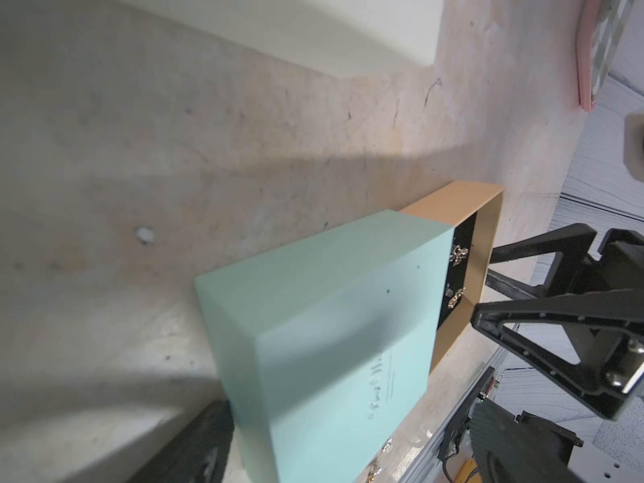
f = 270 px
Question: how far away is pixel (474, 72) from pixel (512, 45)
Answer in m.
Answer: 0.055 metres

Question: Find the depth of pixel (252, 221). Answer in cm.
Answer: 8.7 centimetres

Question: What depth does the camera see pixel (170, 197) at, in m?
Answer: 0.071 metres

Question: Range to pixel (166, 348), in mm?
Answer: 80 millimetres

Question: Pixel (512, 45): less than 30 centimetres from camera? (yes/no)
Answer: Yes

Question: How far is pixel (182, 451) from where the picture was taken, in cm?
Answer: 6.9 centimetres

